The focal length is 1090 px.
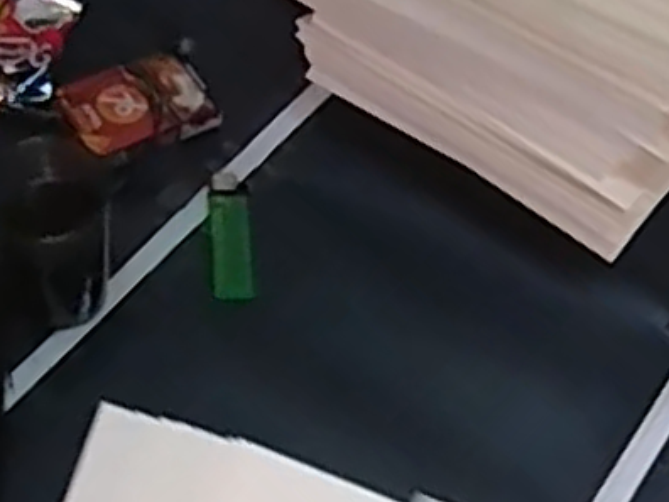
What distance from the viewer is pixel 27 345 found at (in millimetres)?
590

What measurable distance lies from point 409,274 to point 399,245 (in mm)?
22

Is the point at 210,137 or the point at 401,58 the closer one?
the point at 401,58

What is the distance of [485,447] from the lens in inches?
23.32

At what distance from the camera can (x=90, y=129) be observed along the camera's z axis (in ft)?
2.153

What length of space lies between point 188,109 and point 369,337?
0.598 feet

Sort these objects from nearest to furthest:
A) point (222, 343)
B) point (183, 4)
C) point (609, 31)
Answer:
1. point (609, 31)
2. point (222, 343)
3. point (183, 4)

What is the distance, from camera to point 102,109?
663 millimetres

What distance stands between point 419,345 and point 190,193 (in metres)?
0.171

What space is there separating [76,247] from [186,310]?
7.1cm

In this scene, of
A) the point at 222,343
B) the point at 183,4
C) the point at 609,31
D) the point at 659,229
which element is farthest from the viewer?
the point at 183,4

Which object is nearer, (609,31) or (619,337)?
(609,31)

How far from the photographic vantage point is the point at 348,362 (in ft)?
2.002

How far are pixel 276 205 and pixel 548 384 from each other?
190 millimetres

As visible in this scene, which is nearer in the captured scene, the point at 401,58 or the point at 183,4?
the point at 401,58

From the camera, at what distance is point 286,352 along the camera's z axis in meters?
0.608

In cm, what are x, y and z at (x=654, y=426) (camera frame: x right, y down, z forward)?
(17.3, 9.5, 59.9)

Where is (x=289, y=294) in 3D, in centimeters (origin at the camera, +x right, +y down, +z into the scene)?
(-2.6, 2.5, 62.5)

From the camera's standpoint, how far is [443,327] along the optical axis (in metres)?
0.628

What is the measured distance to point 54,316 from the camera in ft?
1.965

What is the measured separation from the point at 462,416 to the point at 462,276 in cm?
8.8

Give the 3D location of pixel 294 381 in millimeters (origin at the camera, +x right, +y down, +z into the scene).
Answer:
(-22, 72, 602)

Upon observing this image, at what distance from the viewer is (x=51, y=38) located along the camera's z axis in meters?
0.704
